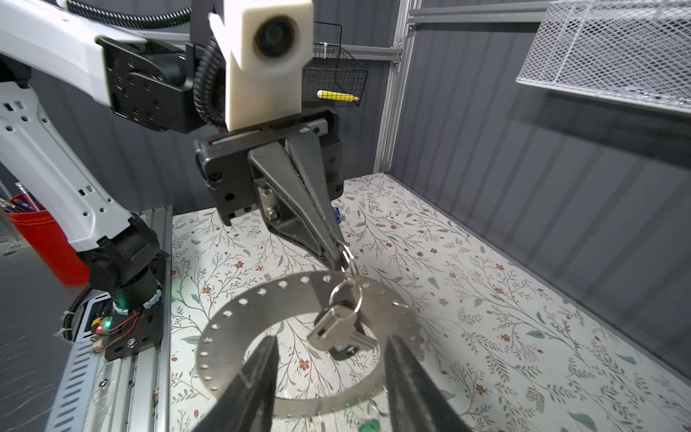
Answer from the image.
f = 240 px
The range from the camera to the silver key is 124 millimeters.
